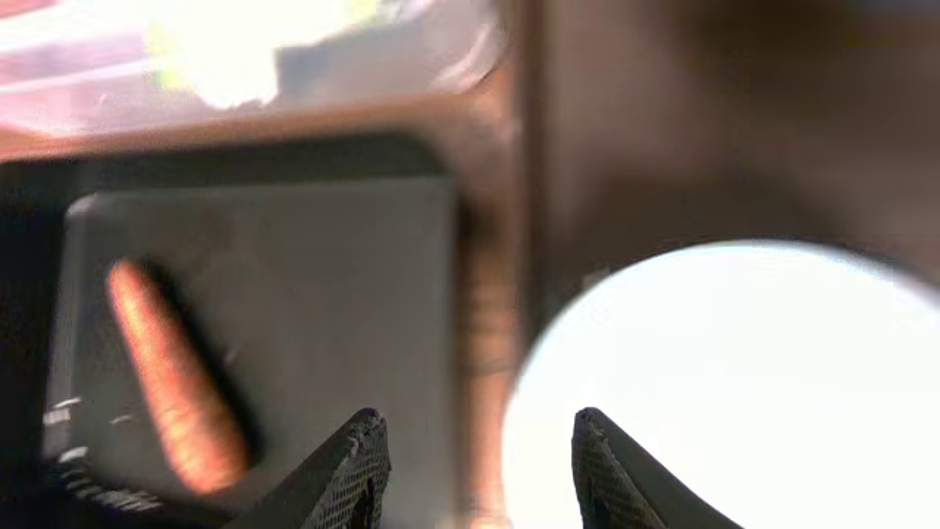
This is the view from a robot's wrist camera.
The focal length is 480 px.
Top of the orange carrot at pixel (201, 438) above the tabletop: 25 millimetres
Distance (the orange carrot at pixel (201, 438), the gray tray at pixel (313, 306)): 74 millimetres
